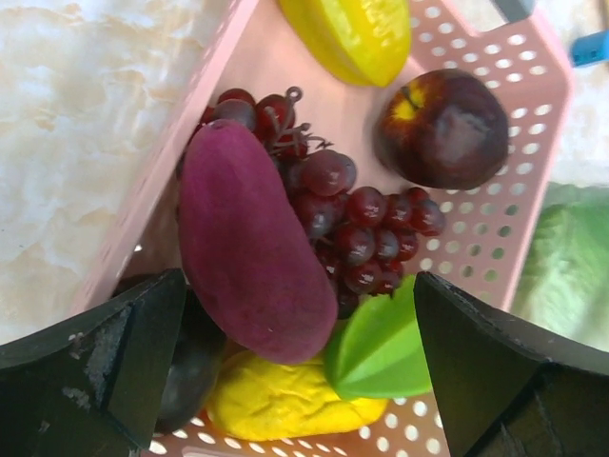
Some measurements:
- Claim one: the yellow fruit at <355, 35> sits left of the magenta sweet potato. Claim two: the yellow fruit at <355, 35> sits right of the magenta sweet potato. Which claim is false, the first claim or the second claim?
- The first claim.
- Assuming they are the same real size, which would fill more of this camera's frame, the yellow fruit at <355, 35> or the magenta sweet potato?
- The magenta sweet potato.
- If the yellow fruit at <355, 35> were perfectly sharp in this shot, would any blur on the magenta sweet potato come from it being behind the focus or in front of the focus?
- In front of the focus.
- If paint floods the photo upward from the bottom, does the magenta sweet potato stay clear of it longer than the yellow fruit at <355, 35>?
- No.
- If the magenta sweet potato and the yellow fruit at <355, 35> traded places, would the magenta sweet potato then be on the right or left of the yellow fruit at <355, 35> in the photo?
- Right.
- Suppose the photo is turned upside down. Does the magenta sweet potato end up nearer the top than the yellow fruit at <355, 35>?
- Yes.
